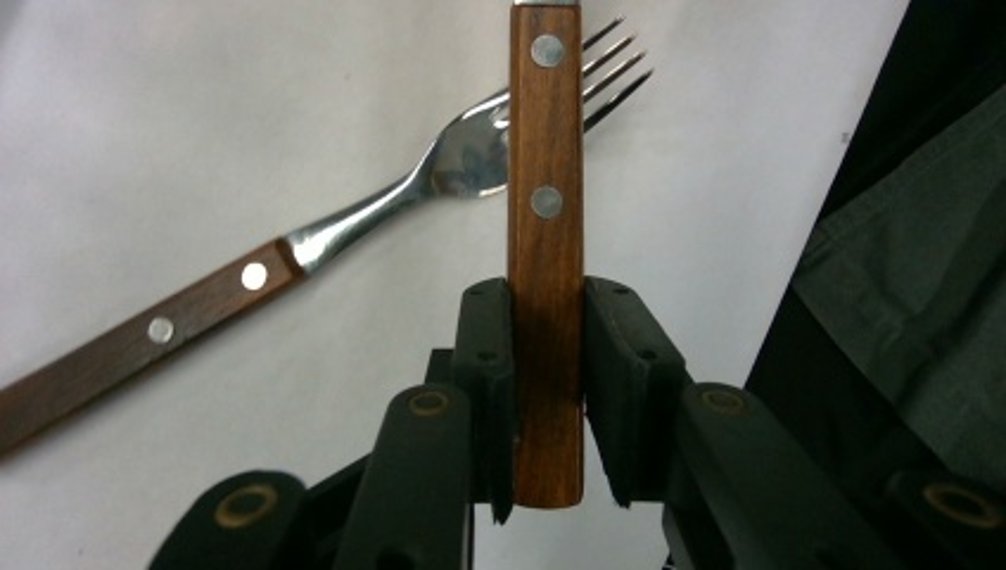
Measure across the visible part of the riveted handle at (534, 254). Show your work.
Physical span ≈ 1.2 cm
Endpoints: (508, 254), (582, 254)
Span in pixels = 582 - 508 = 74 px
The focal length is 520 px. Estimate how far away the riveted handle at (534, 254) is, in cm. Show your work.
Distance from the camera = focal length · physical span / span in pixels = 520 · 1.2 / 74 = 8.4 cm
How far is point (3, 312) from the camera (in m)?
0.135
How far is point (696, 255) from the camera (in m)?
0.154
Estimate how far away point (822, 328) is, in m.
0.233
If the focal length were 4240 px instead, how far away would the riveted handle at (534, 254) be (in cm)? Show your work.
Distance from the camera = focal length · physical span / span in pixels = 4240 · 1.2 / 74 = 68.8 cm
